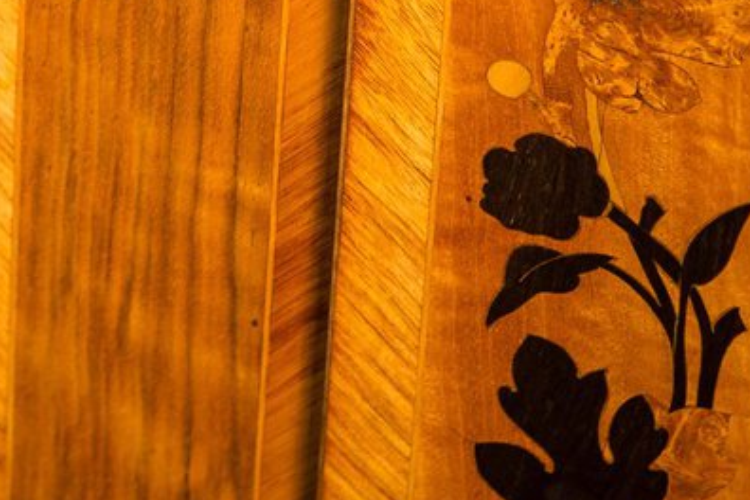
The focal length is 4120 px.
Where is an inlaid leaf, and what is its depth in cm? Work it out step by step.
Position in the image: (542, 275)
Edges: (487, 307), (607, 252)
Size in pixels = √((607 - 487)² + (307 - 252)²) = 132 px
Actual size ≈ 2.5 cm
Depth = focal length · actual size / size in pixels = 4120 · 2.5 / 132 = 78.0 cm
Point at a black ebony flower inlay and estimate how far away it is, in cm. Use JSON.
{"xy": [572, 451], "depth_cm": 79.5}
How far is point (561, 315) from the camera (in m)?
0.785
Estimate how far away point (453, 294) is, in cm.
79.1
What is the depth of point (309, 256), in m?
0.805
